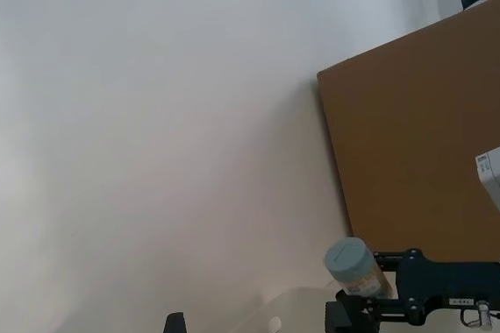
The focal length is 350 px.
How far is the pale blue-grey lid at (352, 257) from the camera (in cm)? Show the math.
Actual size ≈ 4.9 cm
Edge pixels: (330, 273), (367, 247)
Size in the image = √((367 − 330)² + (273 − 247)²) = 45 px
Distance = focal length × actual size ÷ size in the image = 350 × 4.9 ÷ 45 = 38.1 cm
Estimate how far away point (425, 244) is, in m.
0.787
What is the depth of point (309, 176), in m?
0.819
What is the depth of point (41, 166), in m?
0.440
